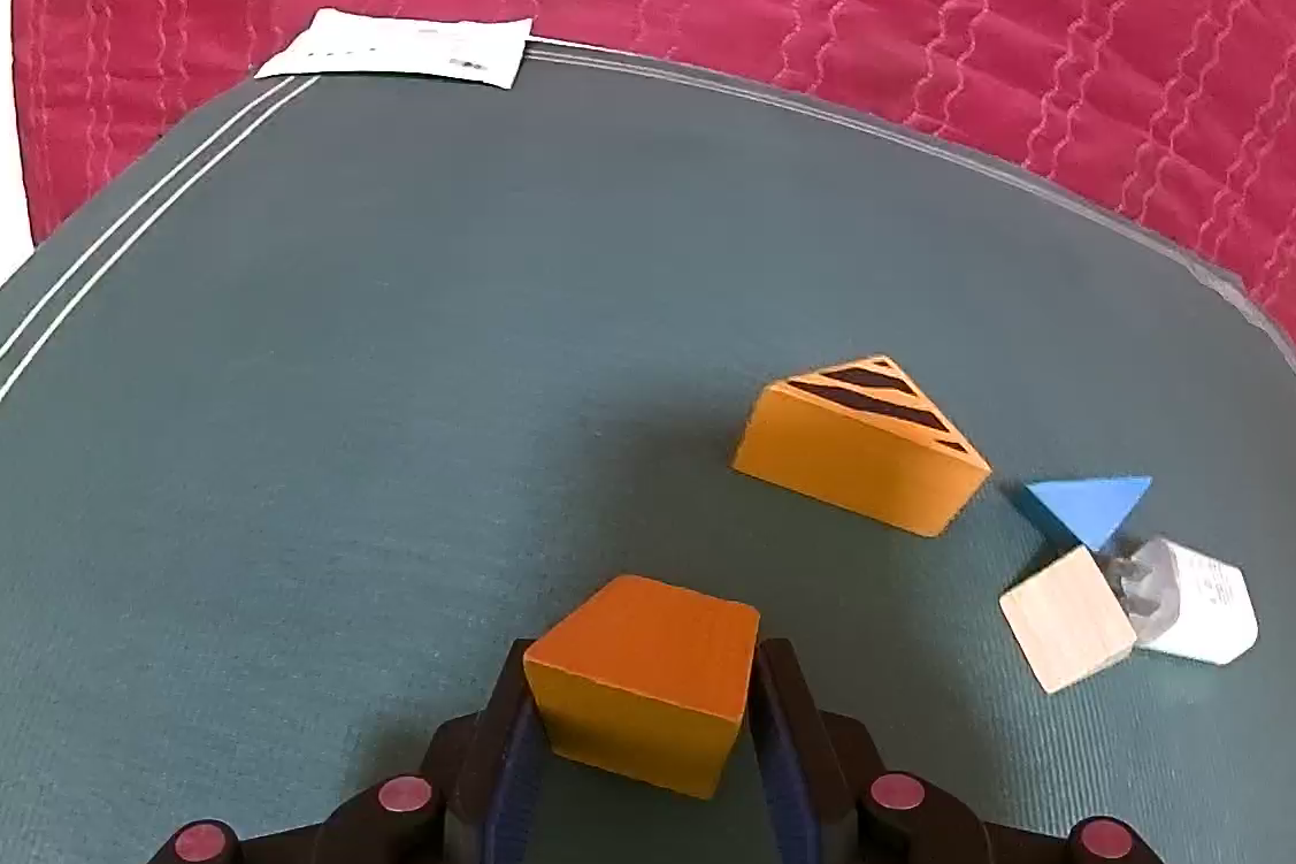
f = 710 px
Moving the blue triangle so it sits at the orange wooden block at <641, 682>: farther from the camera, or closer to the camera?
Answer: closer
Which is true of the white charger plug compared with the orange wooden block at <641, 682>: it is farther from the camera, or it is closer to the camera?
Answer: farther
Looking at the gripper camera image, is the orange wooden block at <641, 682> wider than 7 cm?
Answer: no
